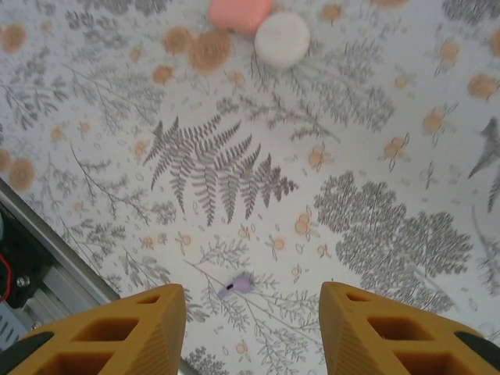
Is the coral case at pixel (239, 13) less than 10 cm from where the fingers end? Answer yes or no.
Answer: no
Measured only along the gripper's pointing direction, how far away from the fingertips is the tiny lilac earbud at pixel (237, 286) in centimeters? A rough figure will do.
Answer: 14 cm
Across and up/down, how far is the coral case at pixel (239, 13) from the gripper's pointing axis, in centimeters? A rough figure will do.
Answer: 1 cm left, then 9 cm up
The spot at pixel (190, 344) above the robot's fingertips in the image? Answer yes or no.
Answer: no
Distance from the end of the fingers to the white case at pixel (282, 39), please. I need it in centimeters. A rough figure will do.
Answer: 24 cm
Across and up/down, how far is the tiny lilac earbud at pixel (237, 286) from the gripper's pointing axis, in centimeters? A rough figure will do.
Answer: 1 cm left, then 13 cm down
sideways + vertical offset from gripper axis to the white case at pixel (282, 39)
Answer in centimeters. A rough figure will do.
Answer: 3 cm right, then 7 cm up
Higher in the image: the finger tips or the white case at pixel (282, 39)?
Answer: the white case at pixel (282, 39)
